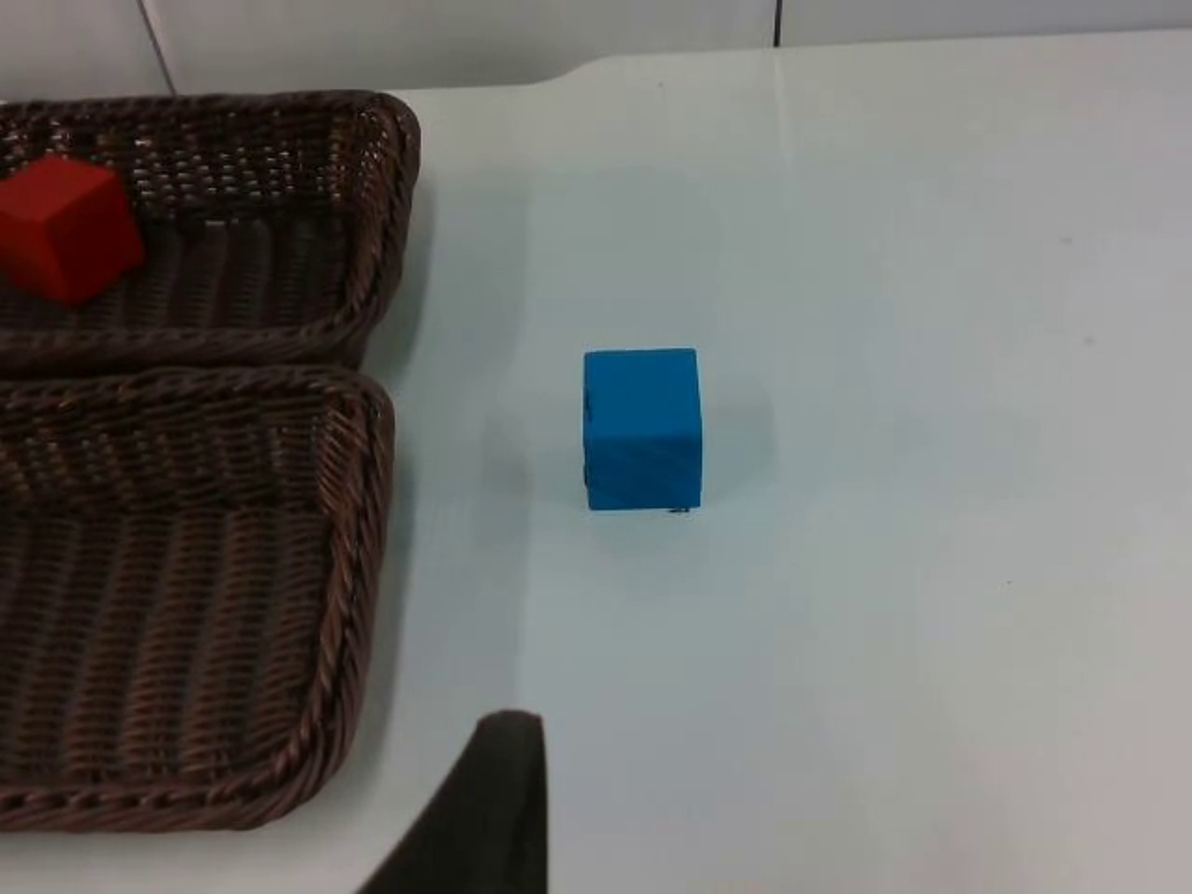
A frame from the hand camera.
Prompt: If the arm adds an item to the left end of the row formed by the blue cube at (643,427) and the red cube at (67,228), which one does it go next to, the red cube at (67,228) or the blue cube at (643,427)?
Response: The red cube.

Prompt: Starting above the red cube at (67,228), does the gripper need to move left in the image to reach the blue cube at (643,427)?
Response: No.

Prompt: Sorting the image centre and the brown wicker basket at (192,513) by x ascending, which comes first, the centre or the object?
Response: The object.

